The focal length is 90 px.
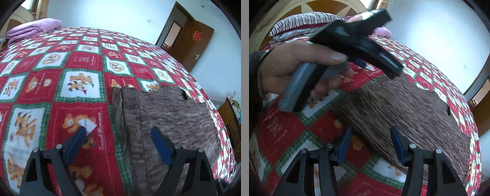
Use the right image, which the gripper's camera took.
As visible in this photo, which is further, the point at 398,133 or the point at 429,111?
the point at 429,111

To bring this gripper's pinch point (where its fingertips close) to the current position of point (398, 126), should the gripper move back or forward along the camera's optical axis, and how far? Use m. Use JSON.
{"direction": "forward", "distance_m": 0.022}

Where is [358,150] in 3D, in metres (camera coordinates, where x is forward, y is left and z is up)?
(0.112, 0.015, -0.062)

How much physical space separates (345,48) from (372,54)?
0.030m

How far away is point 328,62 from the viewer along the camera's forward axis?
3.23 inches

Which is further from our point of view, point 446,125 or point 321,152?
point 446,125

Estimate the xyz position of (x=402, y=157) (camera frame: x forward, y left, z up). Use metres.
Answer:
(0.067, -0.027, -0.047)

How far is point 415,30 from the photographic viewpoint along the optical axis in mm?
1281

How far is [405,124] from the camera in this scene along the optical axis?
15.9 cm

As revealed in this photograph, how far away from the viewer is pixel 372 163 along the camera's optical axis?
0.104 meters

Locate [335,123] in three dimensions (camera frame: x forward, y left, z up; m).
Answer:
(0.124, 0.050, -0.029)

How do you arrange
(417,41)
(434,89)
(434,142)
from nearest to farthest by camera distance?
(434,142) → (434,89) → (417,41)

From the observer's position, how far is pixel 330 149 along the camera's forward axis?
0.068 metres

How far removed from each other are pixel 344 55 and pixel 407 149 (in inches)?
4.37

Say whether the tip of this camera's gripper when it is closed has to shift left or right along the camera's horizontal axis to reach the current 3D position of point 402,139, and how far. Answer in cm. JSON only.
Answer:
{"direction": "right", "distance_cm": 3.1}

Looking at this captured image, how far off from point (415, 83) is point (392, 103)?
19.1cm

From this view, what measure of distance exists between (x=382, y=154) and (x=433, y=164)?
0.075 metres

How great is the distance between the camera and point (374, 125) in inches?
5.48

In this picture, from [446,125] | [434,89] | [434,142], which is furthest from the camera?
[434,89]

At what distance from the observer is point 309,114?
11.7 centimetres

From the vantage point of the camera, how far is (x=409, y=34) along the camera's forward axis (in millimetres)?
1396

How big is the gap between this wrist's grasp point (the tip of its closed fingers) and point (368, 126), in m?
0.007

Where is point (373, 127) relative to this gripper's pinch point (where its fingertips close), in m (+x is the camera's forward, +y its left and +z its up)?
(0.008, -0.004, 0.000)

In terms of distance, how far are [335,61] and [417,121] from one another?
0.584 ft

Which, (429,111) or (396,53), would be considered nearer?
(429,111)

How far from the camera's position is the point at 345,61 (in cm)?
8.8

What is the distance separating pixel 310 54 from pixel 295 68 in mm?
30
